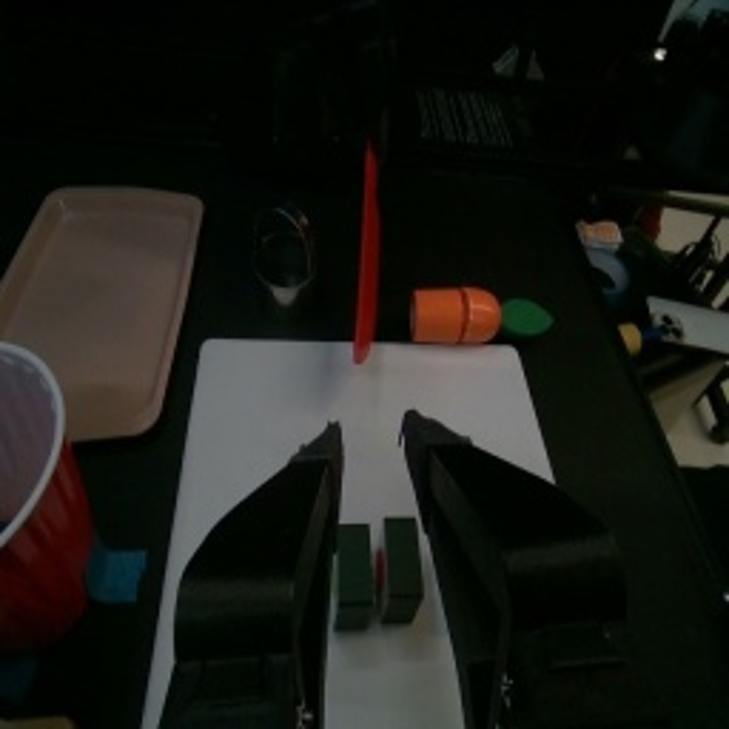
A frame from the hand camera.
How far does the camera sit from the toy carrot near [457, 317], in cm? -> 35.4 centimetres or so.
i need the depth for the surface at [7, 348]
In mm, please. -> 208 millimetres, roughly.
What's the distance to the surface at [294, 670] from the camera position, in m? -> The camera is 0.070 metres from the surface at [294, 670].
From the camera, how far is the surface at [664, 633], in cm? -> I'd estimate 27.5 centimetres.
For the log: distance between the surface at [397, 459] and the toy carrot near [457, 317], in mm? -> I get 103 millimetres.
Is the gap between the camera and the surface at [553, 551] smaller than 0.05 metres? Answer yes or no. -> no
